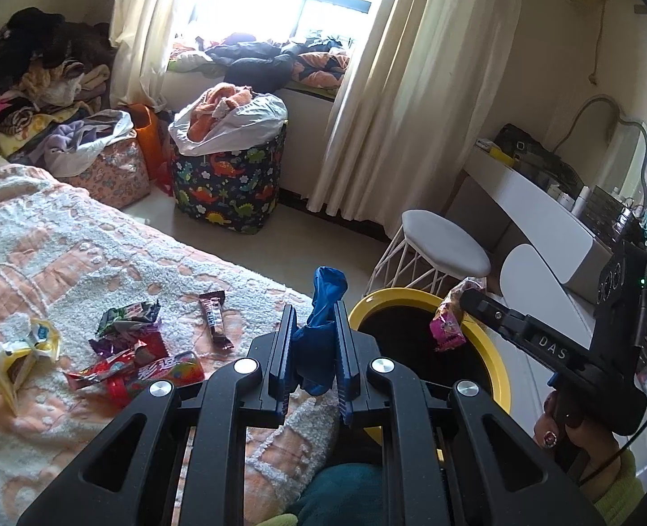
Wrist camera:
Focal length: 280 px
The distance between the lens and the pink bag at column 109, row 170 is 91.1 centimeters.
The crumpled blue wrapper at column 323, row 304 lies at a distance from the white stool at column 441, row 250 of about 74.3 centimeters.
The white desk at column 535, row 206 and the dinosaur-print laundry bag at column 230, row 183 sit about 109.9 centimeters from each other.
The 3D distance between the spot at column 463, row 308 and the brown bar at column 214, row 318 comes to 24.5 centimeters.
